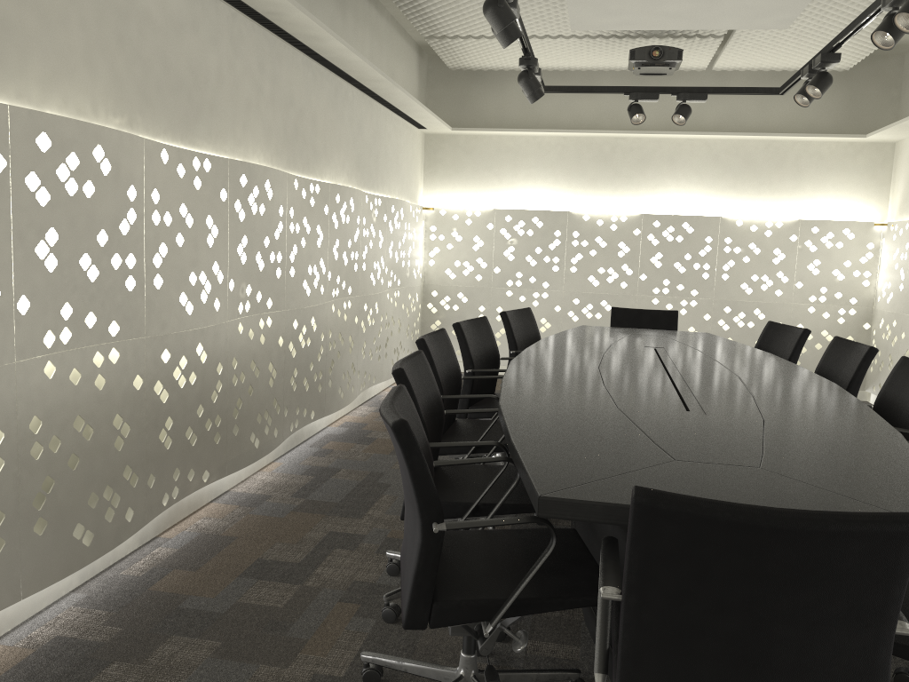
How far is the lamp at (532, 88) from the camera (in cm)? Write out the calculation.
Endpoints: (520, 72), (539, 99)
Real span ~ 17.9 cm
Span in the image = sqrt((539 - 520)**2 + (99 - 72)**2) = 33 px
Focal length ~ 790 px
Distance = focal length * real span / span in the image = 790 * 17.9 / 33 = 428.5 cm
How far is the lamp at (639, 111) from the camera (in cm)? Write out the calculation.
Endpoints: (639, 92), (639, 125)
Real span ~ 20.0 cm
Span in the image = 125 - 92 = 33 px
Distance = focal length * real span / span in the image = 790 * 20.0 / 33 = 478.8 cm
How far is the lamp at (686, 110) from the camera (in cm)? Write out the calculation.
Endpoints: (704, 92), (675, 124)
Real span ~ 26.0 cm
Span in the image = sqrt((704 - 675)**2 + (124 - 92)**2) = 43 px
Distance = focal length * real span / span in the image = 790 * 26.0 / 43 = 477.7 cm
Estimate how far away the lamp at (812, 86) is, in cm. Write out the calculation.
Endpoints: (829, 73), (797, 104)
Real span ~ 22.6 cm
Span in the image = sqrt((829 - 797)**2 + (104 - 73)**2) = 45 px
Distance = focal length * real span / span in the image = 790 * 22.6 / 45 = 396.8 cm
